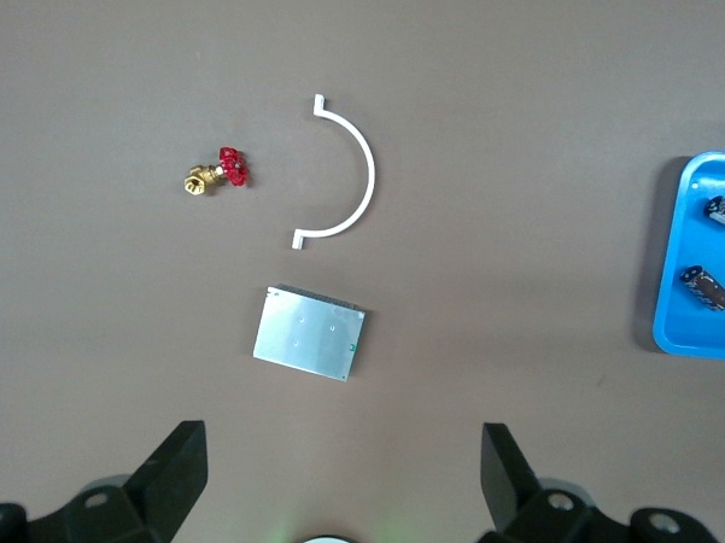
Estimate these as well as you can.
**Estimate how far the white curved bracket at (372, 170) lies from the grey metal box at (310, 333) in the physical scene. No need to be exact. Use a full sentence.**
Between the grey metal box at (310, 333) and the white curved bracket at (372, 170), the distance is 23 cm.

**Is the grey metal box at (310, 333) more than 31 cm from where the picture was taken?**
yes

**What's the depth to the red handle at (235, 168)? No need to be exact. Use a full sentence.**
The depth of the red handle at (235, 168) is 59 cm.

**Looking at this photo, what's the depth of the surface at (171, 343)? No need to be exact. Use a full sentence.**
The surface at (171, 343) appears at a camera distance of 67 cm.

**Compute the depth of the surface at (525, 209) in camera coordinates. No need to be exact. Use a full sentence.**
The depth of the surface at (525, 209) is 61 cm.

**Can you tell how far the surface at (1, 186) is from the camera? No need to be exact. Use a full sentence.**
The surface at (1, 186) appears at a camera distance of 64 cm.

**closer one? the white curved bracket at (372, 170) / the surface at (50, 474)
Use a full sentence.**
For the white curved bracket at (372, 170) versus the surface at (50, 474), closer to the camera is the white curved bracket at (372, 170).

**how far is the red handle at (235, 168) from the surface at (1, 186) in real life
No need to be exact. Use a full sentence.**
The distance from the surface at (1, 186) to the red handle at (235, 168) is 34 cm.

